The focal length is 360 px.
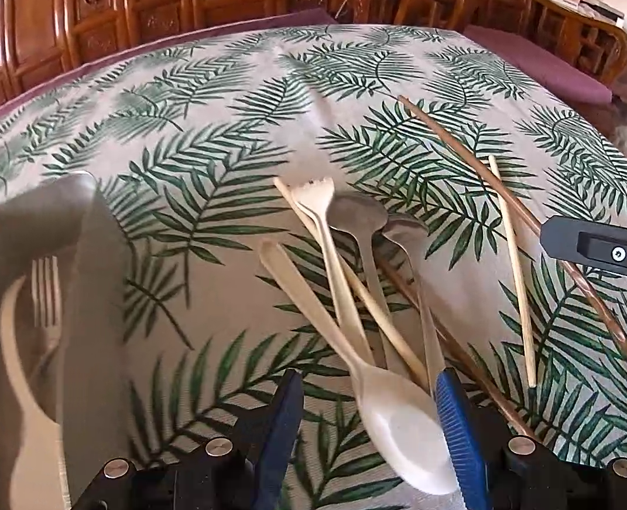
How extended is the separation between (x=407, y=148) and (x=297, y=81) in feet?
0.522

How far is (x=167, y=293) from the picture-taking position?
18.7 cm

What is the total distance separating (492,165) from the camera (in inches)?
10.11

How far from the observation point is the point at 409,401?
128 millimetres

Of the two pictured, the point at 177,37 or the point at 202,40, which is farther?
the point at 177,37

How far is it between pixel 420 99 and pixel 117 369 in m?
0.343

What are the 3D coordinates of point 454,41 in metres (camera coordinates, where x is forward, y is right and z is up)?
(0.515, 0.226, 0.381)

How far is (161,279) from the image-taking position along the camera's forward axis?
19.3cm

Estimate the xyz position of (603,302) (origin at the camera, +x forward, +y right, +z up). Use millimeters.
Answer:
(170, 180, -26)

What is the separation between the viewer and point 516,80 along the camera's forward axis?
1.365 feet

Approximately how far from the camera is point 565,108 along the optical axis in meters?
0.372

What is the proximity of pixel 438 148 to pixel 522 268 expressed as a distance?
0.126 meters

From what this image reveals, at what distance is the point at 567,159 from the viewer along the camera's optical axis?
0.282m

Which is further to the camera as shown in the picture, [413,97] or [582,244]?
[413,97]

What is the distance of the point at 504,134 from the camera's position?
298 millimetres

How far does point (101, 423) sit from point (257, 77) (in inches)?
14.41

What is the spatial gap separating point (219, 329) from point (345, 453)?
0.084 m

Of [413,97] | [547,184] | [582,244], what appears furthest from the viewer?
[413,97]

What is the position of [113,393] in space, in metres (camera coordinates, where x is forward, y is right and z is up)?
(0.136, -0.093, -0.059)

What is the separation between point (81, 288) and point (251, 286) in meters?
0.089

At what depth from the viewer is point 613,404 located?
13.2 centimetres

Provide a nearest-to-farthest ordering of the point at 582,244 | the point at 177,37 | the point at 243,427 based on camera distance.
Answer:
1. the point at 243,427
2. the point at 582,244
3. the point at 177,37

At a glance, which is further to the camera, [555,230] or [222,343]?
[222,343]
